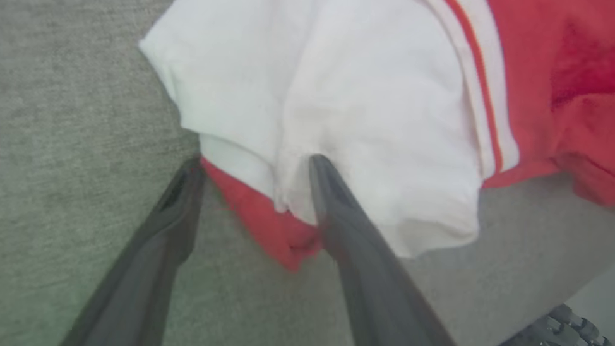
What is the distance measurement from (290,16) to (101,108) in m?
0.068

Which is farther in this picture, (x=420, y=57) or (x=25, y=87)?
(x=420, y=57)

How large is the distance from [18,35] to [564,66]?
200 mm

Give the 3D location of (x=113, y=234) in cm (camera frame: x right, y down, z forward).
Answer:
(-6.0, 1.9, 9.1)

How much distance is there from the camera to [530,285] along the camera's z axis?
6.28 inches

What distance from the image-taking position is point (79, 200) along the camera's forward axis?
87 millimetres

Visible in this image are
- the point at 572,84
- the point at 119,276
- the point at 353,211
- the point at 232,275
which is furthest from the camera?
the point at 572,84

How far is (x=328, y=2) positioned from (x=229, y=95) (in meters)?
0.052

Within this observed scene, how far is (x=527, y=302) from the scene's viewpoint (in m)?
0.159

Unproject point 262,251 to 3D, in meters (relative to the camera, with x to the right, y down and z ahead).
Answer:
(-0.016, 0.027, 0.109)

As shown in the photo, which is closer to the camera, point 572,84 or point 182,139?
point 182,139

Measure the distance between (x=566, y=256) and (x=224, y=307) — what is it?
17.0 centimetres

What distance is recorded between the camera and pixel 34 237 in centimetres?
8.3

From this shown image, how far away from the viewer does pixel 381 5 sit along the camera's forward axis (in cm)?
11.0

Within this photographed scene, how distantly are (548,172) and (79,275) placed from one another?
0.578 feet

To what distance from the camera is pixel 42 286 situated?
0.277 ft

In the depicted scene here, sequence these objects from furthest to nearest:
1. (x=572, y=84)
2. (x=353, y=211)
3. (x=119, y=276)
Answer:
(x=572, y=84) → (x=353, y=211) → (x=119, y=276)

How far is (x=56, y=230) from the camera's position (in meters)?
0.085

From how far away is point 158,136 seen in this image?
0.095 m

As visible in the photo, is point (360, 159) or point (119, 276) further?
point (360, 159)

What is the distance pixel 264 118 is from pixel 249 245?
4.5cm

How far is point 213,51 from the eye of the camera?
0.294 feet

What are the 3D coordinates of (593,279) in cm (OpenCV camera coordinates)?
(15.0, 5.6, 17.7)
